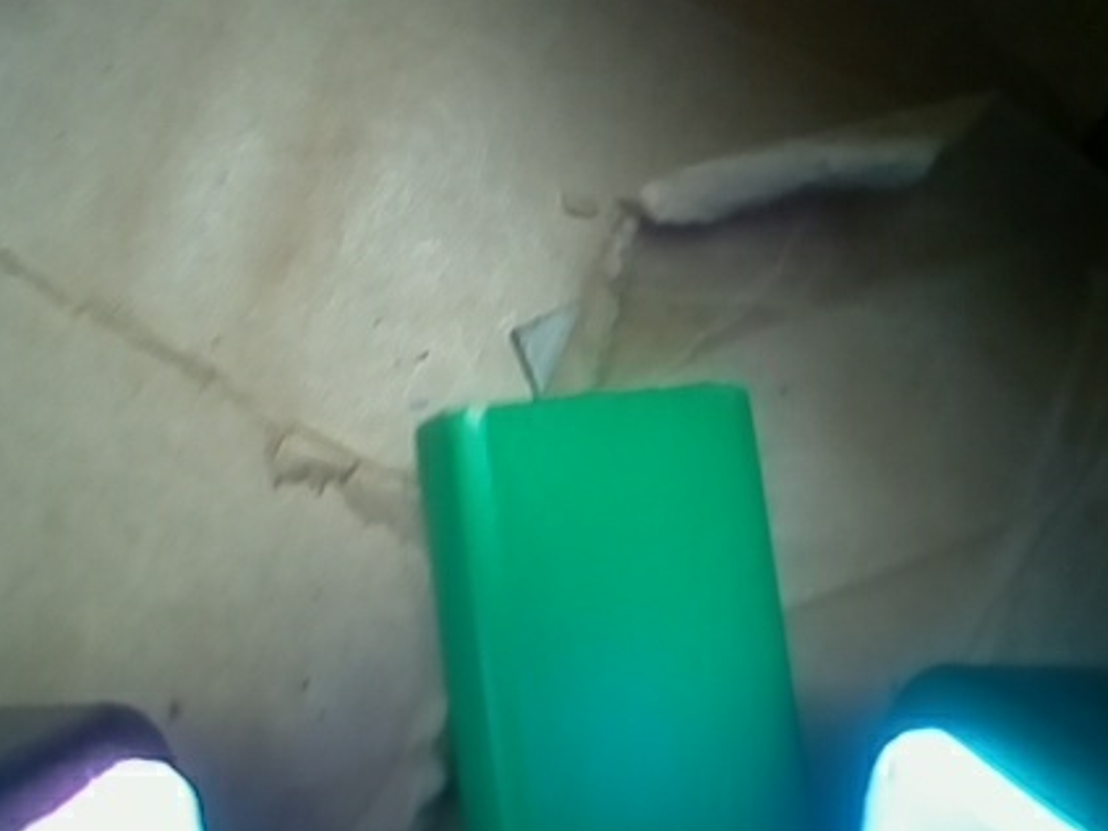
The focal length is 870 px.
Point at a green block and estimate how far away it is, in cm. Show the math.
Pixel: (599, 534)
Endpoints: (458, 759), (795, 714)
Size in pixels = √((795 − 458)² + (759 − 714)²) = 340 px
Physical size ≈ 2.9 cm
Depth = focal length × physical size / size in pixels = 870 × 2.9 / 340 = 7.4 cm
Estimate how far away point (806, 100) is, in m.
0.098
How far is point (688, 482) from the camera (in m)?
0.074
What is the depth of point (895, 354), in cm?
9.3
